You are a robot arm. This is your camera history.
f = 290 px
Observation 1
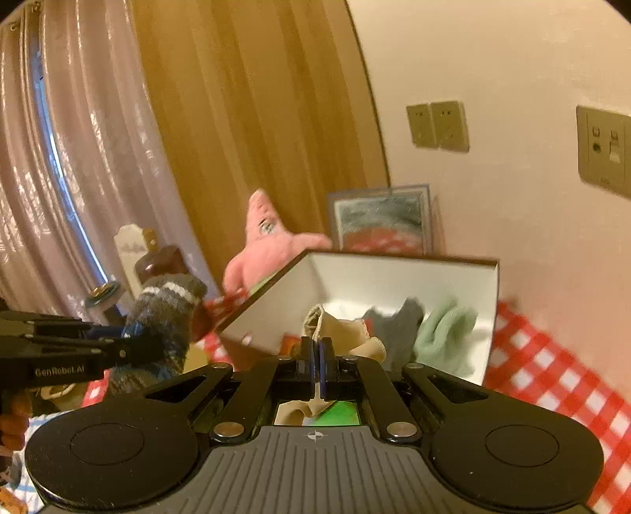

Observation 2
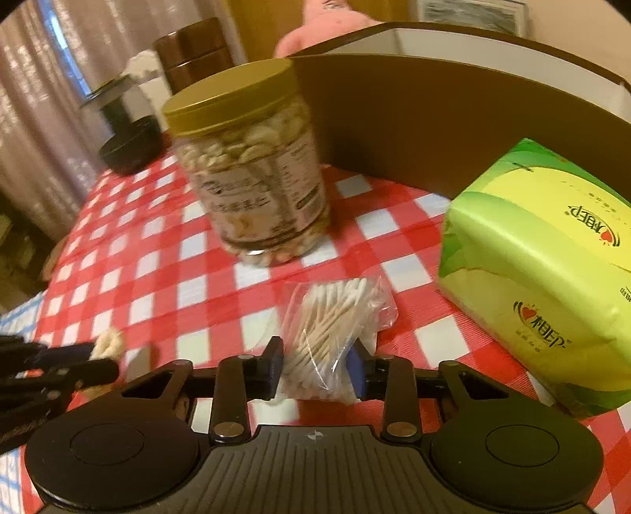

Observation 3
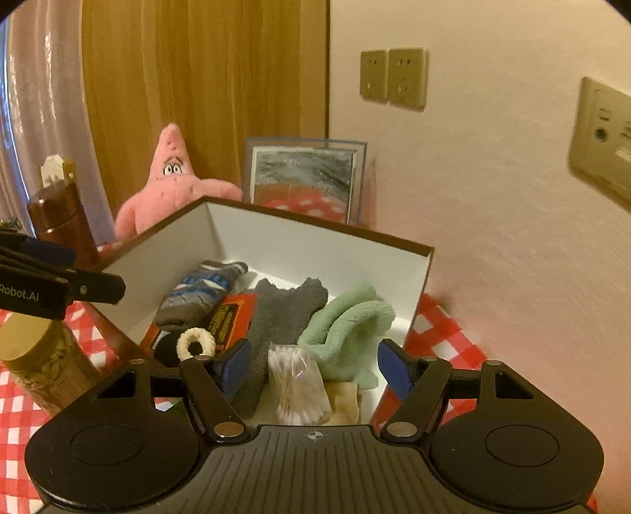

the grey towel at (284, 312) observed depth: 32.8 centimetres
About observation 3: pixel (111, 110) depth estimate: 40.7 centimetres
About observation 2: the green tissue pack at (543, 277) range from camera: 9.2 centimetres
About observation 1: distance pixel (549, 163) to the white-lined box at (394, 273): 29.8 centimetres
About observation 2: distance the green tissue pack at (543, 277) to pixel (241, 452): 12.0 centimetres
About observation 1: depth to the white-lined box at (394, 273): 46.7 centimetres
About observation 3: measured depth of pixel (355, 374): 28.5 centimetres
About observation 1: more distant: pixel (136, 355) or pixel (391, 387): pixel (136, 355)
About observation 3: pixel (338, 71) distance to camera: 49.7 centimetres
